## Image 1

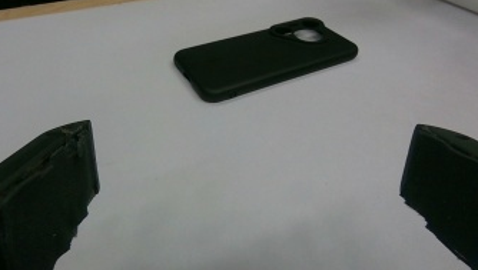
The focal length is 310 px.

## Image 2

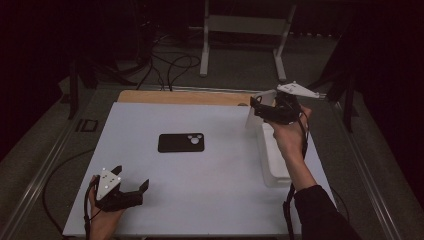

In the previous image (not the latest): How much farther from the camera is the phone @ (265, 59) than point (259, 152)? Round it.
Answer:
Approx. 6 centimeters
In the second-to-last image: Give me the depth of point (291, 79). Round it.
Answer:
Approx. 27 centimeters
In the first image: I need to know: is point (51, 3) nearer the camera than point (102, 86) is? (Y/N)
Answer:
N
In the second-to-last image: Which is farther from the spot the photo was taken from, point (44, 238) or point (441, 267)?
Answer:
Point (441, 267)
